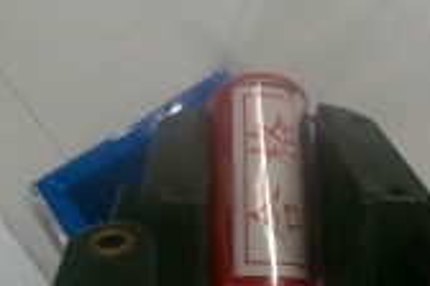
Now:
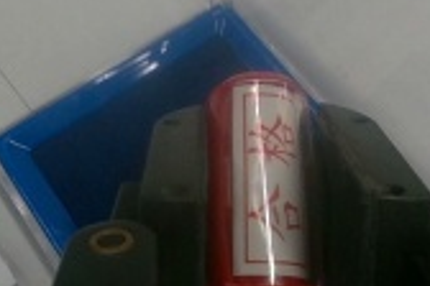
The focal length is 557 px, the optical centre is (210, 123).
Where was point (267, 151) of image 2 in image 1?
moved
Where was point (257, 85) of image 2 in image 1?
moved
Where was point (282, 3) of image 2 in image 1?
[273, 71]
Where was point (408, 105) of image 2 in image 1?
hidden
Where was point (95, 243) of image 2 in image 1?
on the gripper
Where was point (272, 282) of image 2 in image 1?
moved
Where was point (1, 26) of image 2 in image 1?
[46, 95]
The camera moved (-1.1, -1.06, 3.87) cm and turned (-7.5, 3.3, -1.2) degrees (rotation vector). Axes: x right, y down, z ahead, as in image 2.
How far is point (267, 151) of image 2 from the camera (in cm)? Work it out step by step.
Same point in image 1: it moved, so can't triangulate
Estimated depth ≈ 9.3 cm
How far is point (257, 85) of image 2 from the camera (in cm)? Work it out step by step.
Same point in image 1: it moved, so can't triangulate
Estimated depth ≈ 9.8 cm
